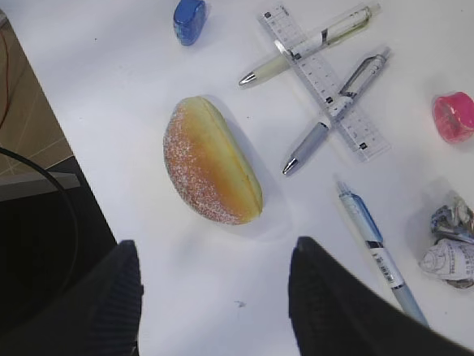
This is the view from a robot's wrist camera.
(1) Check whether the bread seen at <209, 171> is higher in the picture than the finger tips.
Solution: Yep.
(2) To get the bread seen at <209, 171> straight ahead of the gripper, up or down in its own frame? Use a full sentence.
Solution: In the gripper's frame, pointing straight at the bread seen at <209, 171> requires the gripper to move down.
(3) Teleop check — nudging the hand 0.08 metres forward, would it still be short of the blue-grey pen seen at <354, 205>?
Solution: yep
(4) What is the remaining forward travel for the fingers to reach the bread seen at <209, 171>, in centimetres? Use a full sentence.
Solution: The approach depth from the fingertips to the bread seen at <209, 171> is about 17.3 centimetres.
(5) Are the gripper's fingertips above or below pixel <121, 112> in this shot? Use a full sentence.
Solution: In the shot, the gripper's fingertips are below pixel <121, 112>.
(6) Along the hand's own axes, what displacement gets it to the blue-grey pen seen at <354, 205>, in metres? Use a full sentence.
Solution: The TCP reaches the blue-grey pen seen at <354, 205> after a tool-frame translation of 0.123 metres to the right, 0.096 metres down and 0.190 metres forward.
